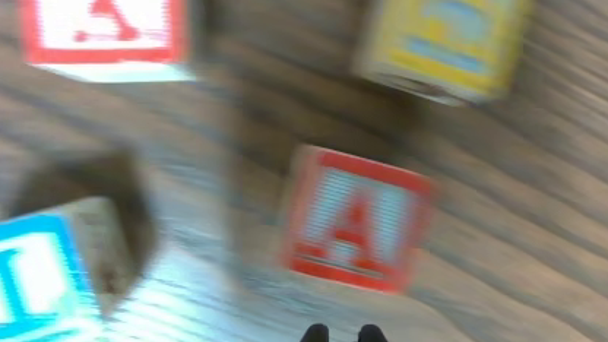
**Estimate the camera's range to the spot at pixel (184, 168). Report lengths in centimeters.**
approximately 13.8 centimeters

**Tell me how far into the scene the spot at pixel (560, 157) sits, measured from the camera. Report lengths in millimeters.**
approximately 145 millimeters

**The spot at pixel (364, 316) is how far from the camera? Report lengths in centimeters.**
approximately 14.4 centimeters

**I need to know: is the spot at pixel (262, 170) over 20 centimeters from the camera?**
nope

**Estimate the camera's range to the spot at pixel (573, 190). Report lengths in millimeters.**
approximately 146 millimeters

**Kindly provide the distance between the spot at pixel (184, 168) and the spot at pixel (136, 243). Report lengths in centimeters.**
approximately 2.5 centimeters

